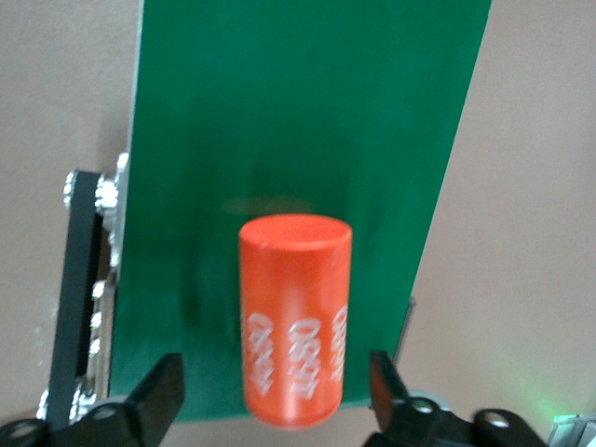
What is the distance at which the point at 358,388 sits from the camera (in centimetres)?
21.0

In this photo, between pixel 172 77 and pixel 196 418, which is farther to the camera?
pixel 196 418

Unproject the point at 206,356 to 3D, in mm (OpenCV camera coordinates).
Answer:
(-46, 63, 175)

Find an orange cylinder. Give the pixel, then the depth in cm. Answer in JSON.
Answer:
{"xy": [295, 317], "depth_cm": 13.9}

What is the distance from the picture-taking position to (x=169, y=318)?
0.164 metres

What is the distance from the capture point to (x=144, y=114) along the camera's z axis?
0.455 ft

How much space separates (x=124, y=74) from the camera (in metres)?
0.192

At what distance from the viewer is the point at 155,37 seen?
13.3 centimetres

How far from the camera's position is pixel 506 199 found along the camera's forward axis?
11.82 inches

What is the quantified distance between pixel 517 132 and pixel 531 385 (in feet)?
0.884

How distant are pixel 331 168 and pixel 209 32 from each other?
7.5 cm

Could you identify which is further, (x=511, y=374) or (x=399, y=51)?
(x=511, y=374)

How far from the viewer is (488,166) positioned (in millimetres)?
285

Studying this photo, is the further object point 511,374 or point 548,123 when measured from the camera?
point 511,374

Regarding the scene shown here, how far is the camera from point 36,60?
17.9 centimetres

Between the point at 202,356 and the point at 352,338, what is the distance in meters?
0.080

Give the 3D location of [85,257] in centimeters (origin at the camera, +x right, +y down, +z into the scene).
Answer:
(-10.1, 1.4, 16.8)

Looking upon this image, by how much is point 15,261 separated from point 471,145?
0.311m
